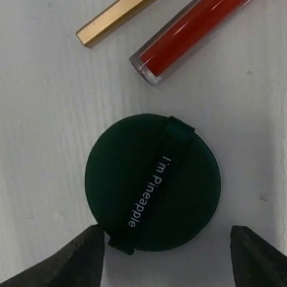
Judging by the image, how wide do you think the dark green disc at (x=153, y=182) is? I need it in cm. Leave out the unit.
4.8

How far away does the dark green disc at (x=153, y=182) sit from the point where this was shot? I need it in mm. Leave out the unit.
136

